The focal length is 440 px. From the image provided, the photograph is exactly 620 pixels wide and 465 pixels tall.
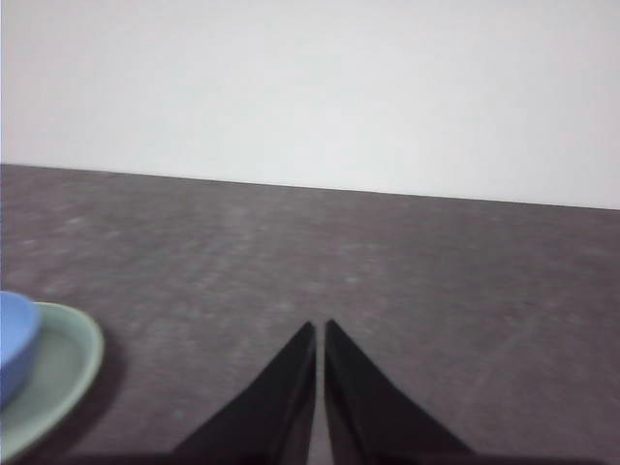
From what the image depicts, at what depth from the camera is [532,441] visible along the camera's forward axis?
12.45 inches

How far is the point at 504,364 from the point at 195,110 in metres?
0.605

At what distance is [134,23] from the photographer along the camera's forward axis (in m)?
0.696

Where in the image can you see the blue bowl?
(15, 339)

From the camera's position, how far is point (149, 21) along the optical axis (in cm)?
69.1

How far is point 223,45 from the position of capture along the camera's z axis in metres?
0.689

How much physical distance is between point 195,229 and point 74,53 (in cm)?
39.2

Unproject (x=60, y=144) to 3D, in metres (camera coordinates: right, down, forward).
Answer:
(-0.471, -0.158, 0.805)

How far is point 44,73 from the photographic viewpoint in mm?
752

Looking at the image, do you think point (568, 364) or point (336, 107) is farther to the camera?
point (336, 107)

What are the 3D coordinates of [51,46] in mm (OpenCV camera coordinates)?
(-444, -310, 730)

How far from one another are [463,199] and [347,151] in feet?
0.694

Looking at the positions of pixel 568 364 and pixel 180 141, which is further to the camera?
pixel 180 141

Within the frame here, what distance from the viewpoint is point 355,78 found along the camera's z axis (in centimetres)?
68.1

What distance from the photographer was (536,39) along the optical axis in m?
0.622

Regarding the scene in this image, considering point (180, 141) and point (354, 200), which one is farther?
point (180, 141)

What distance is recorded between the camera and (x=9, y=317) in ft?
1.194

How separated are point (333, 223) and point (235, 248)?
152 mm
